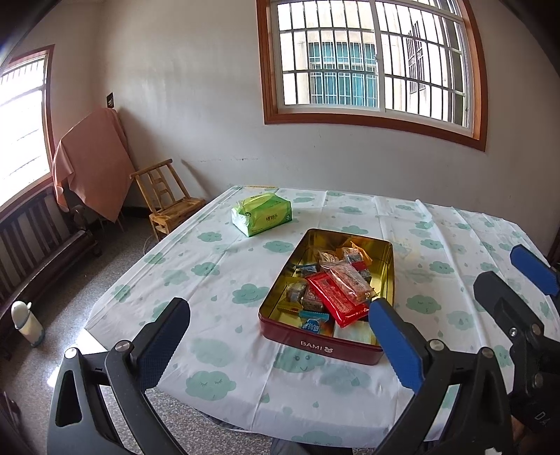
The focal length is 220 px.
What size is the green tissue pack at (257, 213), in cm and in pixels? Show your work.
Physical size ≈ 15.6 cm
Edges: (233, 223), (289, 201)
Apparent size = √((289 − 233)² + (223 − 201)²) = 60 px
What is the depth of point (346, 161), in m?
1.262
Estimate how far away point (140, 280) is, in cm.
39.5
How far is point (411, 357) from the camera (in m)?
0.062
